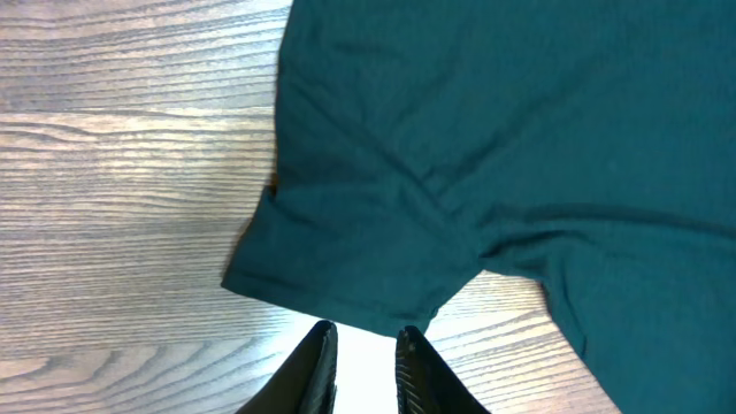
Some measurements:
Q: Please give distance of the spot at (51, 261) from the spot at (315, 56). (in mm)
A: 216 millimetres
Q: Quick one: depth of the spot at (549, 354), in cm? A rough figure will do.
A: 32 centimetres
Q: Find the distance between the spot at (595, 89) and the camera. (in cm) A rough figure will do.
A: 27 centimetres
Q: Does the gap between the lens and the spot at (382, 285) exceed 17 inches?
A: No
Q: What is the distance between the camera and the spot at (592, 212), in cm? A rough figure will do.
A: 30 centimetres
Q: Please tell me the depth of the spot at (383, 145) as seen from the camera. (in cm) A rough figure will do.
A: 26 centimetres
